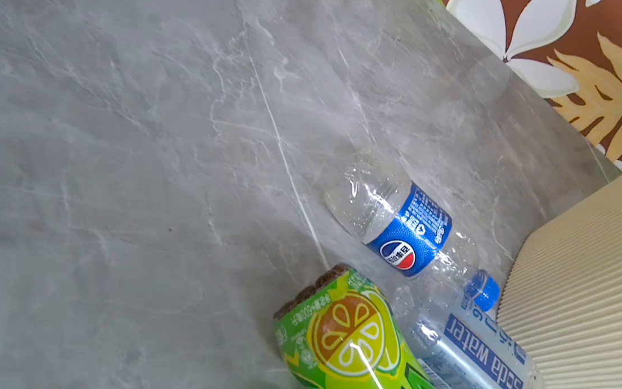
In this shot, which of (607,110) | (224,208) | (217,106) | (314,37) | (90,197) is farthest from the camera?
(607,110)

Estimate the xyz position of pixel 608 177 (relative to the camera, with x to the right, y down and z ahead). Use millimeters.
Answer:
(452, -28, 513)

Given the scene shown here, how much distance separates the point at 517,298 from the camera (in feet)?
1.007

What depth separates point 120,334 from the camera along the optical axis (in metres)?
0.222

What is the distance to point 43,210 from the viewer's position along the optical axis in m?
0.240

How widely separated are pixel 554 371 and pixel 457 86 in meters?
0.322

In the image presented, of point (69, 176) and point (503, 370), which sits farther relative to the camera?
point (69, 176)

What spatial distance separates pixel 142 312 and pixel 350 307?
0.388 feet

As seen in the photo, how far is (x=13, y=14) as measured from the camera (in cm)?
29.2

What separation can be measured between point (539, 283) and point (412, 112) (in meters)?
0.206

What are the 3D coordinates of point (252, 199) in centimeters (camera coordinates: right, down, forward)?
(-3.9, 0.5, 28.7)

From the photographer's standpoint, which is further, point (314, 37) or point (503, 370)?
point (314, 37)

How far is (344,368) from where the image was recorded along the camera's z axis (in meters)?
0.191

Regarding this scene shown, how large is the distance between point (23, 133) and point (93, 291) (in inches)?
3.77

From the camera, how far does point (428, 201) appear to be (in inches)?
10.69

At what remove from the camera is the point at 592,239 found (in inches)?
10.45

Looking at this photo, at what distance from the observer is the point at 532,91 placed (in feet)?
1.734

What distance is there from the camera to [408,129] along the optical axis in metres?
0.386

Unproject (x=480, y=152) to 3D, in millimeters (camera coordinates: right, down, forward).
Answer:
(194, -46, 416)

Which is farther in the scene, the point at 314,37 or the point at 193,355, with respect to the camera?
the point at 314,37

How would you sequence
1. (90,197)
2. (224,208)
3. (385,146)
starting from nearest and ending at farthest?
(90,197) < (224,208) < (385,146)

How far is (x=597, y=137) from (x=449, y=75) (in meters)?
0.319

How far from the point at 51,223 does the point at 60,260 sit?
0.021 metres
